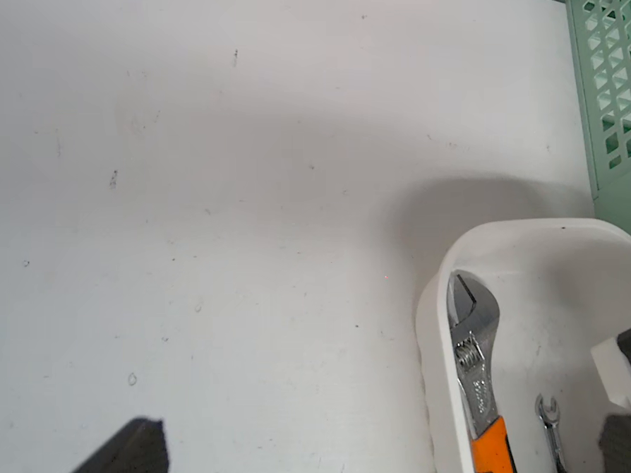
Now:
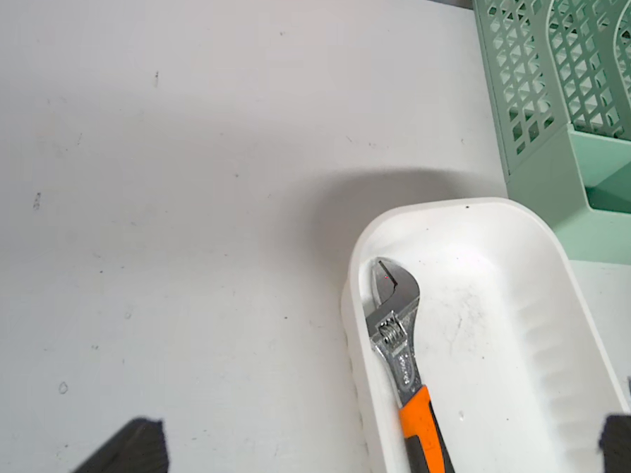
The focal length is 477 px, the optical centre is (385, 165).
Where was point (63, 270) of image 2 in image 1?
[136, 254]
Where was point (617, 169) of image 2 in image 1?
out of view
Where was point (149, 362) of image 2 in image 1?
[217, 361]
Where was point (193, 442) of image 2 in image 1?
[258, 451]
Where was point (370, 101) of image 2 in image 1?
[453, 96]
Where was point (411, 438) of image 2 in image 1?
out of view
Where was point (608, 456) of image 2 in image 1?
on the gripper
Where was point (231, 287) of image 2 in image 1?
[303, 288]
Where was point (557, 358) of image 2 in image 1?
out of view
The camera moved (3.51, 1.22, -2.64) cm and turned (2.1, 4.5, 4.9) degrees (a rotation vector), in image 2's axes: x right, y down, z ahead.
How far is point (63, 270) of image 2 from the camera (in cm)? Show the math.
In image 1: (136, 254)
Lens distortion: small
Without the rotation = (136, 254) rotated by (-2.1, -4.5, -4.9) degrees = (94, 301)
Parallax in x = 94 - 63 = 31 px
Pixels from centre = 94 - 385 = -291 px
Depth = (focal length * move right - pixels from centre * move ahead) / parallax = (477 * 3.51 - (-291) * (-2.64)) / 31 = (1674.27 - 768.24) / 31 = 906.03 / 31 = 29.2 cm
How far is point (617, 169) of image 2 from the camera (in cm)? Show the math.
In image 1: out of view, so can't triangulate
Depth by eye ≈ 41.7 cm
